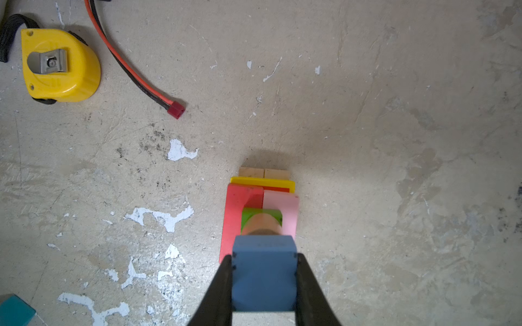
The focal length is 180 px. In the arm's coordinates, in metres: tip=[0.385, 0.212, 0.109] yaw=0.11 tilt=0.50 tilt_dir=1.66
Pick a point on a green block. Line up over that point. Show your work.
Green block: at (249, 212)
Going straight down, the gripper lands at: (258, 266)
Gap right in the picture ≈ -0.007 m
Gap up in the picture ≈ 0.017 m
Picture right, in the arm's axes = (cos(yaw), sin(yaw)) = (cos(0.11), sin(0.11)) = (0.994, 0.110)
Picture up, in the arm's axes = (-sin(yaw), cos(yaw)) = (-0.110, 0.994)
Move = gap right * picture right + gap up * picture up = -0.007 * (0.994, 0.110) + 0.017 * (-0.110, 0.994) = (-0.009, 0.016) m
New position = tip + move = (0.385, 0.212) + (-0.009, 0.016) = (0.376, 0.228) m
Distance to move = sqrt((-0.009)^2 + 0.016^2) = 0.018 m
Lined up to begin with (within 0.02 m)? 0.018 < 0.02, so yes
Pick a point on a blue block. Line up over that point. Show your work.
Blue block: at (263, 255)
Going straight down, the gripper lands at: (258, 266)
Gap right in the picture ≈ 0.002 m
Gap up in the picture ≈ 0.011 m
Picture right, in the arm's axes = (cos(yaw), sin(yaw)) = (cos(0.11), sin(0.11)) = (0.994, 0.110)
Picture up, in the arm's axes = (-sin(yaw), cos(yaw)) = (-0.110, 0.994)
Move = gap right * picture right + gap up * picture up = 0.002 * (0.994, 0.110) + 0.011 * (-0.110, 0.994) = (0.001, 0.011) m
New position = tip + move = (0.385, 0.212) + (0.001, 0.011) = (0.386, 0.223) m
Distance to move = sqrt(0.001^2 + 0.011^2) = 0.011 m
Lined up to begin with (within 0.02 m)? 0.011 < 0.02, so yes
